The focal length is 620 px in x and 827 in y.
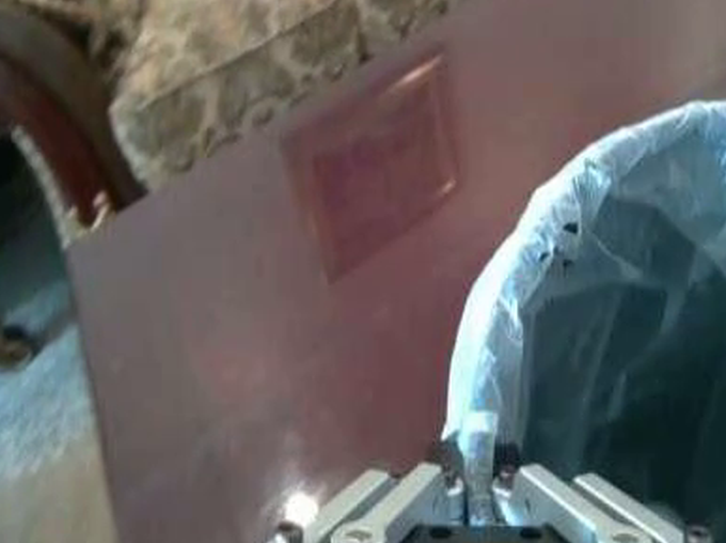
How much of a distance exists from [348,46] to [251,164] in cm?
54.6

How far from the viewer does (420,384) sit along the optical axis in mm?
649

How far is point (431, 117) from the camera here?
908 mm

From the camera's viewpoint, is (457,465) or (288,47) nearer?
(457,465)

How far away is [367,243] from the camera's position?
79.2 cm

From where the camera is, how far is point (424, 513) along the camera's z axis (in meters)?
0.17

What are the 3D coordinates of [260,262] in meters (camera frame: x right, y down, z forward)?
(-0.130, -0.010, 0.821)

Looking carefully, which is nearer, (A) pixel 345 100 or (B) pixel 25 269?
(A) pixel 345 100

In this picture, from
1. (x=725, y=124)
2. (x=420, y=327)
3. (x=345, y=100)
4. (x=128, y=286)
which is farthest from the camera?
(x=345, y=100)

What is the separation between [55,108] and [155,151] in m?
0.19

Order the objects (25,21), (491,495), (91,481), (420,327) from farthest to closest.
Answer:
(91,481) > (25,21) > (420,327) > (491,495)

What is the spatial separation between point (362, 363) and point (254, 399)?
0.12 metres

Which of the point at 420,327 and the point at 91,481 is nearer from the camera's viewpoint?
the point at 420,327

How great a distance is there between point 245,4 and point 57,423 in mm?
824

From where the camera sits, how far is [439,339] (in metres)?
0.68

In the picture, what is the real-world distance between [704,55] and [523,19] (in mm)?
295

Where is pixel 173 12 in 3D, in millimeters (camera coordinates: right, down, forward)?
(-407, -426, 1384)

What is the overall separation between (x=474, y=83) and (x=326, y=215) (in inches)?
11.36

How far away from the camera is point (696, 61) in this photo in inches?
32.80

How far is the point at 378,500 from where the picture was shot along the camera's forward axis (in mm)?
174

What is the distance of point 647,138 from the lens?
23.6cm

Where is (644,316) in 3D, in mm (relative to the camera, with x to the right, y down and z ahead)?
(132, 16, 272)

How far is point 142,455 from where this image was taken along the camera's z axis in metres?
0.70
